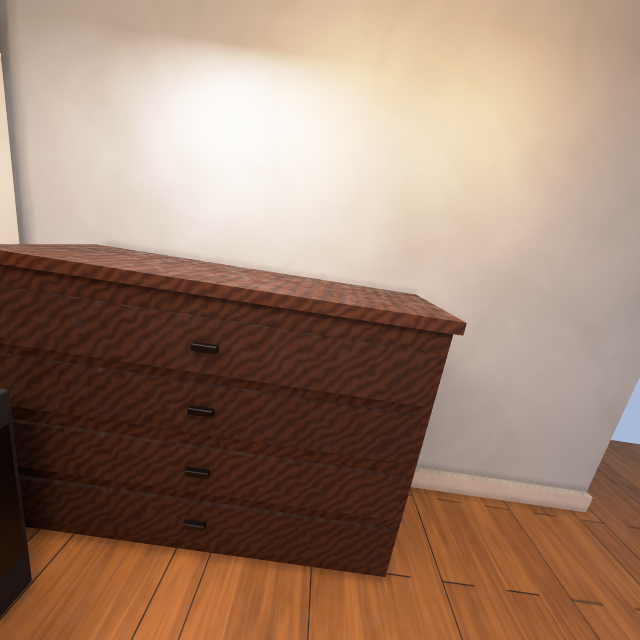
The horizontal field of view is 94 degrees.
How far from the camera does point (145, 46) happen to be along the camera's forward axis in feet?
3.824

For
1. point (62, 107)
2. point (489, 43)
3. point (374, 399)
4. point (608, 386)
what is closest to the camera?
point (374, 399)

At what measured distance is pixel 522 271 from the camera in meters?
1.351

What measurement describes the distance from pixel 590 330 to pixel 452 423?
790 mm

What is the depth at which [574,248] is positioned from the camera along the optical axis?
132.1cm

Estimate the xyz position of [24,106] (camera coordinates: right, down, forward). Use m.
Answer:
(-1.231, -0.889, 1.227)

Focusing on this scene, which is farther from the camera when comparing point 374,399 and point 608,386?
point 608,386

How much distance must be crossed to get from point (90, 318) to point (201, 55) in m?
1.105

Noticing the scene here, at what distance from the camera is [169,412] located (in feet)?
3.160

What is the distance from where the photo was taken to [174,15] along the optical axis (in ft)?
3.735

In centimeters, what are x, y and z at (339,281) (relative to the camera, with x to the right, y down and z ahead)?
(9.1, -18.0, 137.9)

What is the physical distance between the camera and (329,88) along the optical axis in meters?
1.188

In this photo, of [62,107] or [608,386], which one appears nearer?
[62,107]

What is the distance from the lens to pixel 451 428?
5.117ft

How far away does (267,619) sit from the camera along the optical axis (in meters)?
0.959

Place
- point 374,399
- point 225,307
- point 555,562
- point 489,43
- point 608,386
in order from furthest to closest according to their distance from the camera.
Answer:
point 608,386 → point 555,562 → point 489,43 → point 374,399 → point 225,307

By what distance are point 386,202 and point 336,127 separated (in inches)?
14.46

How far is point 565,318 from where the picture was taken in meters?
1.400

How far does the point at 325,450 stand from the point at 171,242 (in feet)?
3.670

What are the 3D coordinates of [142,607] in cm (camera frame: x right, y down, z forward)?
(-56.6, 91.7, 93.9)

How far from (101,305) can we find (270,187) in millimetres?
800

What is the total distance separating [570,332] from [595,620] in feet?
3.694

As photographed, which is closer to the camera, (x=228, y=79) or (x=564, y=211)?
(x=228, y=79)
